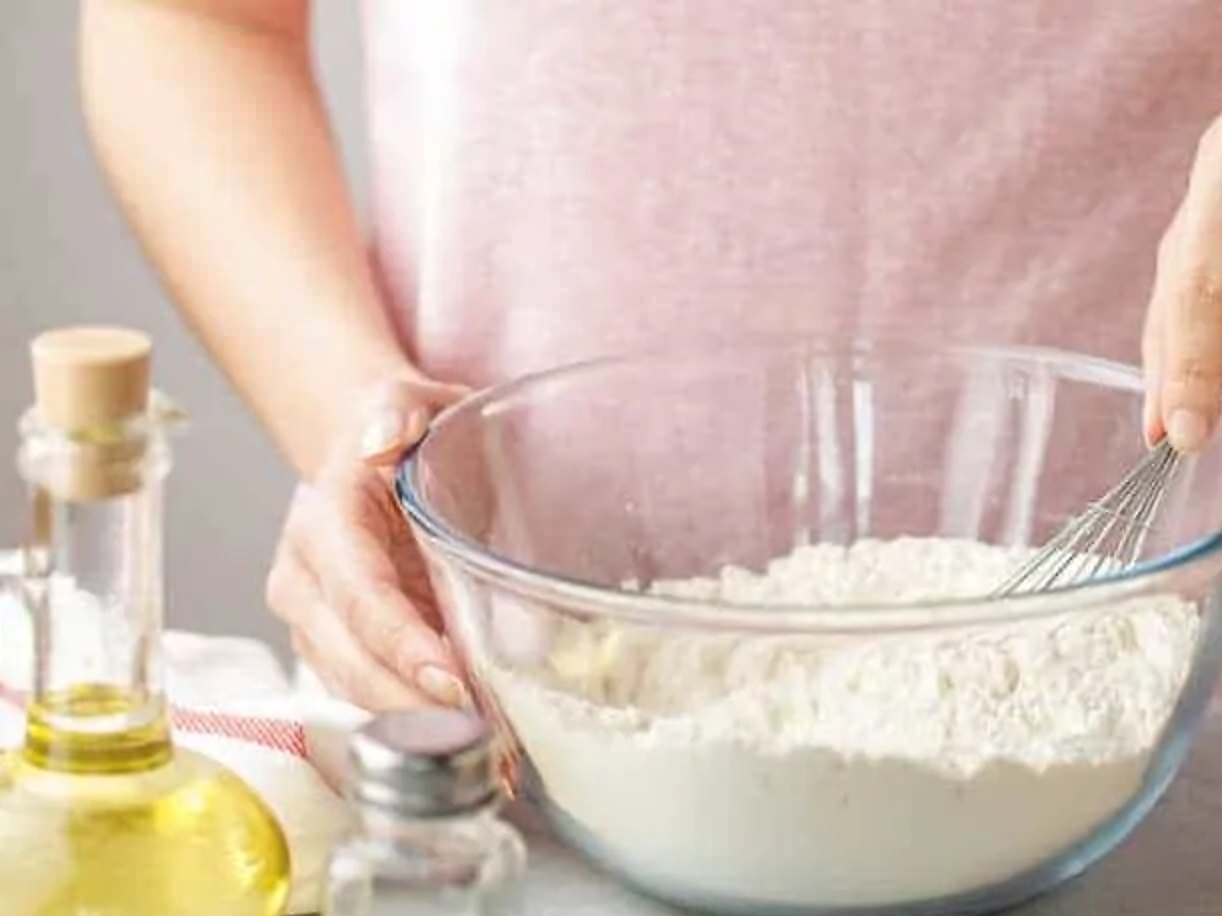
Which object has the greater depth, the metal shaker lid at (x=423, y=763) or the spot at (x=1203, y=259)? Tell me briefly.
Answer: Farther: the spot at (x=1203, y=259)
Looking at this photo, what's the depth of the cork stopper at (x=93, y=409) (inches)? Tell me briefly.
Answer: I'd say 39.0 inches.
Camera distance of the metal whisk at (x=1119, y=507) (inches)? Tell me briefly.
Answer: About 47.0 inches.
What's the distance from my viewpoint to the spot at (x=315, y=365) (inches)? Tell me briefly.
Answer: About 53.8 inches.
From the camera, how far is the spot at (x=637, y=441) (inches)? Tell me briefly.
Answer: Looks like 49.5 inches.
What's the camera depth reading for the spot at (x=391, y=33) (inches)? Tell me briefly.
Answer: 56.6 inches from the camera.
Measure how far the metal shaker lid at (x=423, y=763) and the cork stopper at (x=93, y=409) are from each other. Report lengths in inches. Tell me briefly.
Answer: Around 4.6 inches, point to point.
